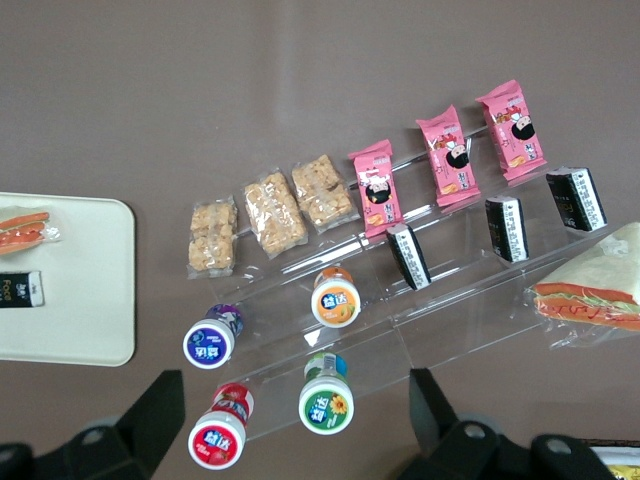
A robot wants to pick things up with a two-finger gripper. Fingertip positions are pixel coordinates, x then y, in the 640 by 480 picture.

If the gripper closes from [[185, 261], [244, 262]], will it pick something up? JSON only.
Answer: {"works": true}

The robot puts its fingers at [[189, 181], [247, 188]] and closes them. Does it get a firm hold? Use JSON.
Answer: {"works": false, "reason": "misses"}

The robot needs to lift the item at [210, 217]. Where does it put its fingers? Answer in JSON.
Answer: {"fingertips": [[186, 238], [242, 237]]}

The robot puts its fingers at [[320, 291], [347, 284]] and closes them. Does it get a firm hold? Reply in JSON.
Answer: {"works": false, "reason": "too_narrow"}

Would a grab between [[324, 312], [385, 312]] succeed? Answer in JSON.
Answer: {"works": false, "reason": "finger_hits_object"}

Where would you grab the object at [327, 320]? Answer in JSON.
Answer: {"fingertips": [[304, 298], [366, 293]]}

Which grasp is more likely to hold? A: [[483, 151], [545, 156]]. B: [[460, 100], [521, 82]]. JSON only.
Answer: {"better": "A", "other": "off_balance"}

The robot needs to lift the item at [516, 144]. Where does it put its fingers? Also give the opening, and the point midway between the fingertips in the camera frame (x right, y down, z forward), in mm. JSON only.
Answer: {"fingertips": [[473, 137], [532, 117]], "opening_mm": 86, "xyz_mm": [248, -158, 533]}

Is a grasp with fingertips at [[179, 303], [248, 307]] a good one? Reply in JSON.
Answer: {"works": false, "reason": "slips"}

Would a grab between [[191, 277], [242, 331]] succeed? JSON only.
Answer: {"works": false, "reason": "slips"}

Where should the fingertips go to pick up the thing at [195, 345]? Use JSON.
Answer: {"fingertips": [[189, 318], [240, 356]]}

